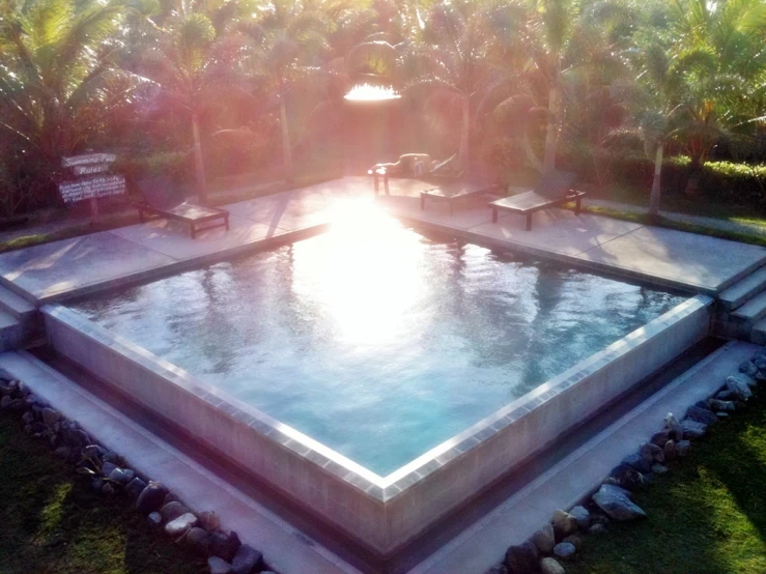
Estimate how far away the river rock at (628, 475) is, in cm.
639.8
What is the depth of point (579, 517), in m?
5.98
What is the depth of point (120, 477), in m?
6.61
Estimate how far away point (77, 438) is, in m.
7.24
